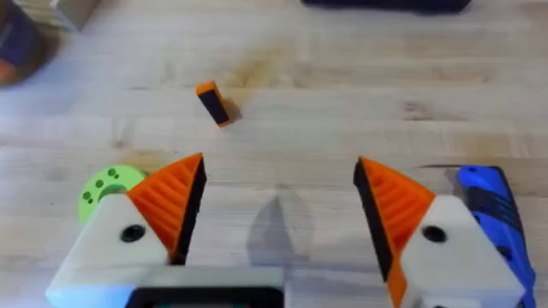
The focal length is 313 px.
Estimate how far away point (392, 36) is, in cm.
43.2
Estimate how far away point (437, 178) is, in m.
0.36
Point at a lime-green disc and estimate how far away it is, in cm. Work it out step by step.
Pixel: (107, 183)
Edge pixels: (78, 207), (133, 166)
Apparent size = √((133 − 78)² + (207 − 166)²) = 69 px
Real size ≈ 7.8 cm
Distance = focal length × real size ÷ apparent size = 313 × 7.8 ÷ 69 = 35.4 cm
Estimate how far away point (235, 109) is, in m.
0.41
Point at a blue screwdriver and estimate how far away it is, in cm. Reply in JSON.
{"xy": [488, 201], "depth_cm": 31.8}
